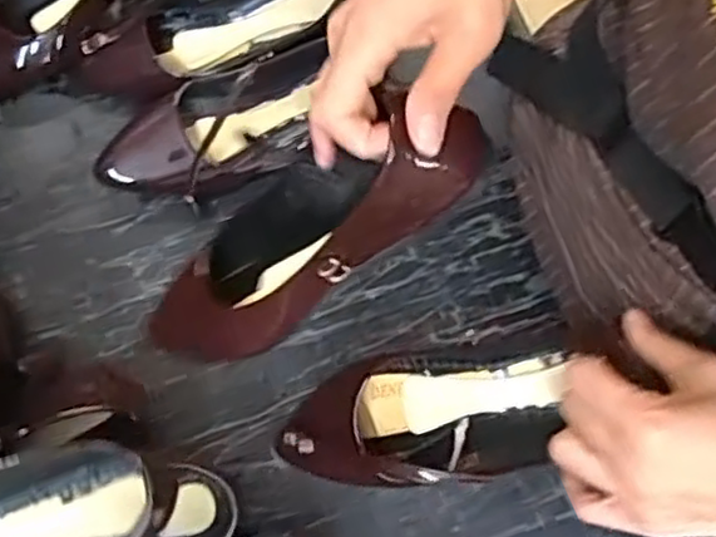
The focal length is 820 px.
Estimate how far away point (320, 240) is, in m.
0.411
